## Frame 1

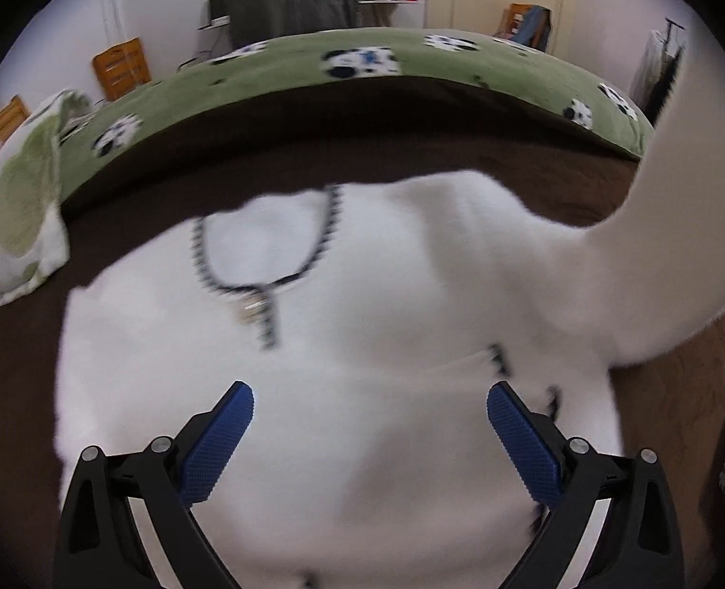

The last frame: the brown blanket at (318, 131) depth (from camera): 35.7 cm
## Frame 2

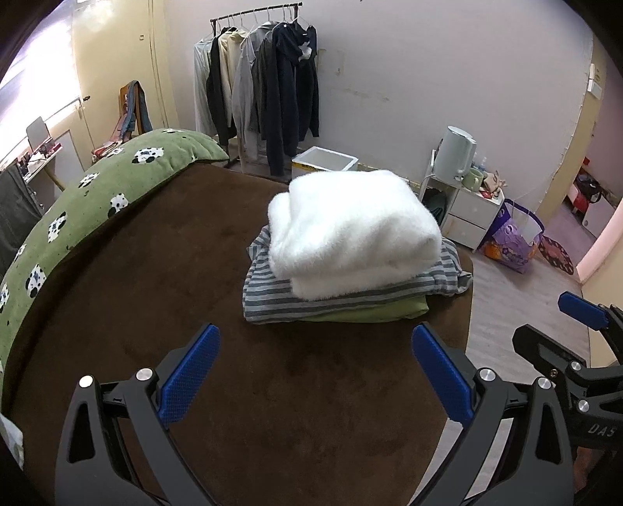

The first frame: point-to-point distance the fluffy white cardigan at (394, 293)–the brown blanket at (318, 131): 27.6 cm
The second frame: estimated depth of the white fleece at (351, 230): 40.1 cm
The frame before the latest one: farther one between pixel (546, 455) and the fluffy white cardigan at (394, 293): The fluffy white cardigan at (394, 293)
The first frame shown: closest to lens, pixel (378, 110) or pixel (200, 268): Pixel (200, 268)
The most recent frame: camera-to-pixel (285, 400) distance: 43.6 cm
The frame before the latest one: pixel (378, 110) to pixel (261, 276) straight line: 27.4 cm
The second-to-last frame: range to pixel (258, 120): 31.8 cm
